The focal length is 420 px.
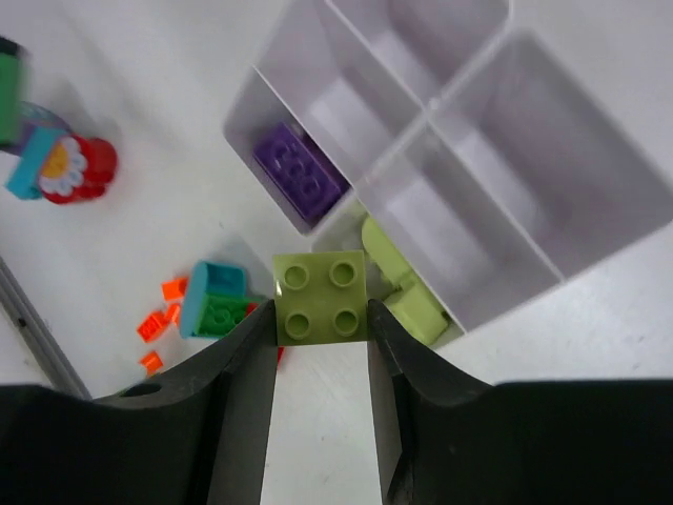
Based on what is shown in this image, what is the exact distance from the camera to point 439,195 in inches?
11.61

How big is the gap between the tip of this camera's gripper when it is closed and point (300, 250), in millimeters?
183

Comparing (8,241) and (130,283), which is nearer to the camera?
(130,283)

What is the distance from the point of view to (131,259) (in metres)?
0.372

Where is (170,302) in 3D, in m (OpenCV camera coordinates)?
(-0.147, 0.041, 0.362)

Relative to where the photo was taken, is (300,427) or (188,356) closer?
(300,427)

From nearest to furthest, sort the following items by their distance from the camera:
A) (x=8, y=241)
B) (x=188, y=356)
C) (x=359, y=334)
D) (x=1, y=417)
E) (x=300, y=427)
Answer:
(x=1, y=417) → (x=359, y=334) → (x=300, y=427) → (x=188, y=356) → (x=8, y=241)

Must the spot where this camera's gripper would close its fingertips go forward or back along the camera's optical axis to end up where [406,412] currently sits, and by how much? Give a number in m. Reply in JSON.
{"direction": "back", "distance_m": 0.086}

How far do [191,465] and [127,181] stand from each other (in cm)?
36.3

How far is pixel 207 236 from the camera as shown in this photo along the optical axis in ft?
1.149

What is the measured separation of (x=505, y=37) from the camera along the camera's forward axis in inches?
6.37

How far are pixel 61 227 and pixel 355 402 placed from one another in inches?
12.55

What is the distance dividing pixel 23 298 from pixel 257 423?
1.393ft

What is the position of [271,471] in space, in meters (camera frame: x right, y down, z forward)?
(-0.056, 0.182, 0.348)

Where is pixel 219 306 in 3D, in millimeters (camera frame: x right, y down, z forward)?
(-87, 37, 304)

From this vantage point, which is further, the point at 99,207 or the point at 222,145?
the point at 99,207

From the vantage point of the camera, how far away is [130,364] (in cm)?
38.0

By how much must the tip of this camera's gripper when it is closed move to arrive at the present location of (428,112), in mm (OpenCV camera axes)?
(46, -84, 38)

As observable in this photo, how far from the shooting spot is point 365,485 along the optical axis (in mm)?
326

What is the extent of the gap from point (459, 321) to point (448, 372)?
0.140 m

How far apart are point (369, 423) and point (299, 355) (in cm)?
7.6

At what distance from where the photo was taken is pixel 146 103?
359mm

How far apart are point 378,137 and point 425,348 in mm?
234

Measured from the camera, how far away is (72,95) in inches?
14.94

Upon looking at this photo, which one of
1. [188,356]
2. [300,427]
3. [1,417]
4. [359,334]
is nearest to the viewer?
[1,417]

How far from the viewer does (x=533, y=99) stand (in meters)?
0.190

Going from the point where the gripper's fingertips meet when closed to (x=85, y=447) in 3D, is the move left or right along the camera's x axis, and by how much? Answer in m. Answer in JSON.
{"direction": "left", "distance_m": 0.020}
